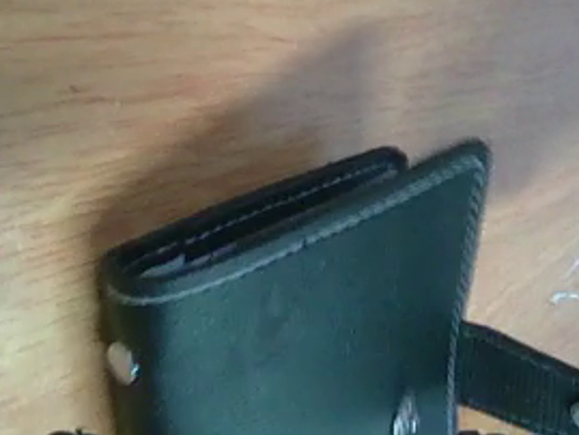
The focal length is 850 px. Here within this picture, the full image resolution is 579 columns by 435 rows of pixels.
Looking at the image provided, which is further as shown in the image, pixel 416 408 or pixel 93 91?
pixel 416 408

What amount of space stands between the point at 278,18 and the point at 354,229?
1.53 inches

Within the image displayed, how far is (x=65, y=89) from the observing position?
11.3 centimetres

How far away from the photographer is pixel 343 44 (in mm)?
165

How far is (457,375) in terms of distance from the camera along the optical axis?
0.19 meters

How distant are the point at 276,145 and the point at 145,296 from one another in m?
0.05

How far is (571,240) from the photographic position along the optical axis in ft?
1.16

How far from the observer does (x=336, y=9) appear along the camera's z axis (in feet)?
0.52

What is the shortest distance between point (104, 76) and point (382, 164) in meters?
0.08

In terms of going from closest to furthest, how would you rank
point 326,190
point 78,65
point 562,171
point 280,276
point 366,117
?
point 78,65 → point 280,276 → point 326,190 → point 366,117 → point 562,171

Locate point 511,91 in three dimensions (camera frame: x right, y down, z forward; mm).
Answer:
(65, -37, 247)

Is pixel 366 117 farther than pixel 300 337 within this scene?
Yes

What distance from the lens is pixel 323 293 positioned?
0.470 ft

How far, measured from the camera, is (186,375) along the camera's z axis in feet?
0.42

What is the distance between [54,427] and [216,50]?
6.4 centimetres

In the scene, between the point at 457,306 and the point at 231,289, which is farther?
the point at 457,306

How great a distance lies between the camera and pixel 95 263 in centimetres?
12.7

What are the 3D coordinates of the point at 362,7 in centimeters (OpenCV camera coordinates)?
(1.5, -4.2, 16.7)

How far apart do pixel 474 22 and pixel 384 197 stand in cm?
8.4

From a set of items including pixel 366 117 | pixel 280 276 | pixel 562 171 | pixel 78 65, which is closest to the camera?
pixel 78 65

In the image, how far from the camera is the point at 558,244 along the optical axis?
0.34 m

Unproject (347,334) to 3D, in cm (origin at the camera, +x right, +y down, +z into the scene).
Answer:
(1.0, 2.1, 15.3)
